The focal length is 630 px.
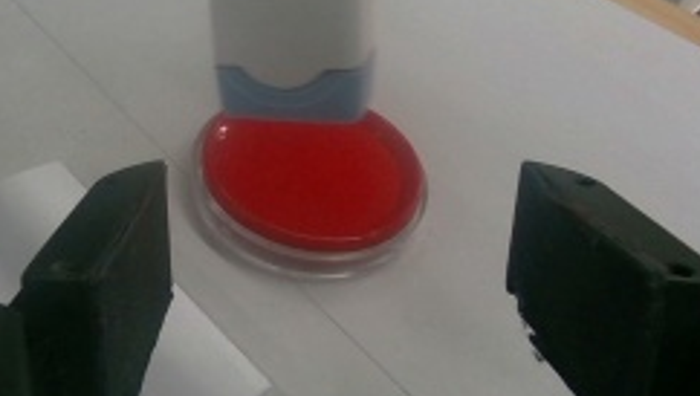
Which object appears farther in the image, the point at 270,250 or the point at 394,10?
the point at 394,10

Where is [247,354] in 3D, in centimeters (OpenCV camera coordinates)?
(-2.9, 4.3, 17.3)

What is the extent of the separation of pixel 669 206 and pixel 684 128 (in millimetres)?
61

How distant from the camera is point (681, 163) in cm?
28.4

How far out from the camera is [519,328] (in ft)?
0.661

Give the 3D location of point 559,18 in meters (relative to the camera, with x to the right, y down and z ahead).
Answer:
(0.115, -0.100, 0.358)

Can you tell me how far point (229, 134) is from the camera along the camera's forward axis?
0.694 ft

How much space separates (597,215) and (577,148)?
202mm

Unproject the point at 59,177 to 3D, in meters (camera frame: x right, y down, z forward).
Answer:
(-0.090, -0.006, 0.187)

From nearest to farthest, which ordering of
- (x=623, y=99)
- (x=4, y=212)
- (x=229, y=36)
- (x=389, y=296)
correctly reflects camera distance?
(x=229, y=36) → (x=4, y=212) → (x=389, y=296) → (x=623, y=99)

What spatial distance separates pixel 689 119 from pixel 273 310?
0.230 meters

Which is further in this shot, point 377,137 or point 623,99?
point 623,99

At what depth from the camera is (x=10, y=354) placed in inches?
2.29

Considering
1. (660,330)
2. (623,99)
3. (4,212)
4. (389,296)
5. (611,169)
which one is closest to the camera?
(660,330)

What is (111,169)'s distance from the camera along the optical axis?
0.683 ft

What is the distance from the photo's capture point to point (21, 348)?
2.34 inches

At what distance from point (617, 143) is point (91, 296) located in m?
0.264

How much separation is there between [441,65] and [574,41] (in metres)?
0.089

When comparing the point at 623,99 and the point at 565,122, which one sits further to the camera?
the point at 623,99

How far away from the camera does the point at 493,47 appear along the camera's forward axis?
12.58 inches

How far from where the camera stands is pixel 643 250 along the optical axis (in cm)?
7.6

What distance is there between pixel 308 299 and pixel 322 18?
115mm

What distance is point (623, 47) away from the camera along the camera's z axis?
347mm
